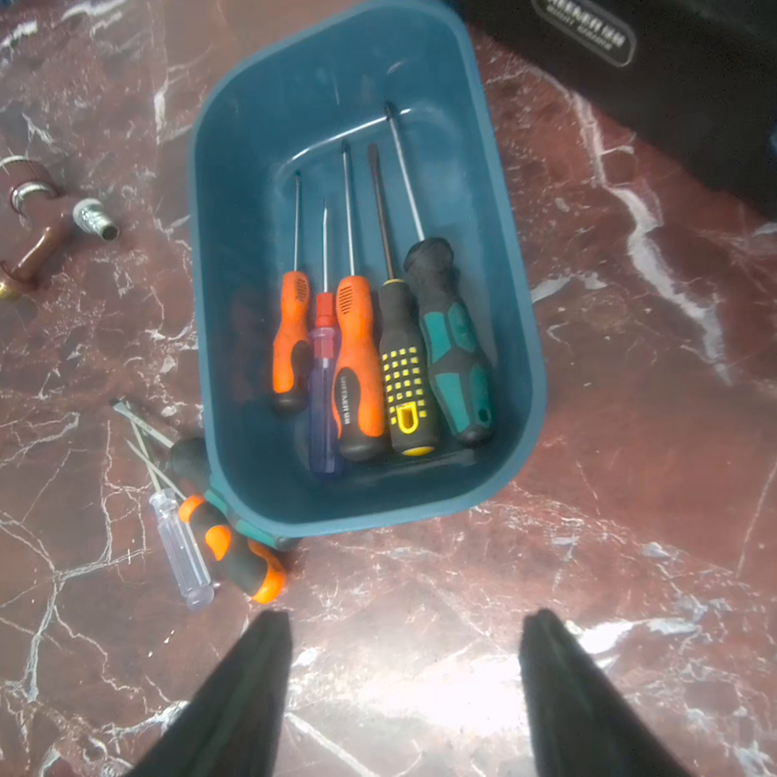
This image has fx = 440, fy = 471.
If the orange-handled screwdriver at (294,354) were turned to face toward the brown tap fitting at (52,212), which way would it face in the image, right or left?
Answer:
left
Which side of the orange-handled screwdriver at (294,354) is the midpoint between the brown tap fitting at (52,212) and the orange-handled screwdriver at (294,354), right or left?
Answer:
left
